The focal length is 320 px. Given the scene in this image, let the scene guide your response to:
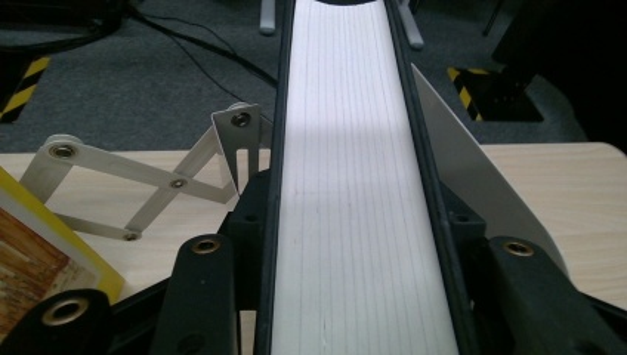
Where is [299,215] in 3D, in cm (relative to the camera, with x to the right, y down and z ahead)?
(-0.3, 0.9, 7.5)

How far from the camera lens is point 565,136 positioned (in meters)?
1.322

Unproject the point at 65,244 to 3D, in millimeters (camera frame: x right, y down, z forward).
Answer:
(-127, 34, 164)

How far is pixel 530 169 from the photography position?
374mm

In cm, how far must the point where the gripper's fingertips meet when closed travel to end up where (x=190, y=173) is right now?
10.2

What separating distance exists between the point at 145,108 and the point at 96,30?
49.6 centimetres

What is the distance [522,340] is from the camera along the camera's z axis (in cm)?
5.4

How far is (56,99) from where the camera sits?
1100 millimetres

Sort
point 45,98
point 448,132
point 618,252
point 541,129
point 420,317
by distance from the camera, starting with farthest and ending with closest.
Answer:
1. point 541,129
2. point 45,98
3. point 618,252
4. point 448,132
5. point 420,317

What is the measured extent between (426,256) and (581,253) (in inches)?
13.88

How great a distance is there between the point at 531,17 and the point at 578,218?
1206 mm

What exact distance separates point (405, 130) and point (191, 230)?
0.771 feet

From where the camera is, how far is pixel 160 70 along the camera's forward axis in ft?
4.157

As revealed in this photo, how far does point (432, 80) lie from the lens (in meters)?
1.451

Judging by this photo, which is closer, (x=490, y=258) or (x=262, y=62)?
(x=490, y=258)

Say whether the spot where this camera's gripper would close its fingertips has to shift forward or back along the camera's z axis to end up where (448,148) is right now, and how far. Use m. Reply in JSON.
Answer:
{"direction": "forward", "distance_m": 0.037}

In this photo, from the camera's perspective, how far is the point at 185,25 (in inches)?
57.03

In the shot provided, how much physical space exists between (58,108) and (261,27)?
34.58 inches

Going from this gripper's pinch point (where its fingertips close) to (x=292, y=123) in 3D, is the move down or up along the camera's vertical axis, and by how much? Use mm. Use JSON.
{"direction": "up", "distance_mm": 22}

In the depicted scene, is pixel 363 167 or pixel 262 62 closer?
pixel 363 167

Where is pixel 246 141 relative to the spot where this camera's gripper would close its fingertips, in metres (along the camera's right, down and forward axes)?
(-0.043, -0.026, 0.049)

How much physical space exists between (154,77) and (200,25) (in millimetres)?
399

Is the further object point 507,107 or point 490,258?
point 507,107

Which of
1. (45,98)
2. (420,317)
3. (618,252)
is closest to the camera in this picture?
(420,317)

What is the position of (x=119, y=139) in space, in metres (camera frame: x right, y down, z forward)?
(-0.640, -0.126, 1.053)

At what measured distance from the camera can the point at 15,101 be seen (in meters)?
1.067

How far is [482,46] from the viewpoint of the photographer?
167.3cm
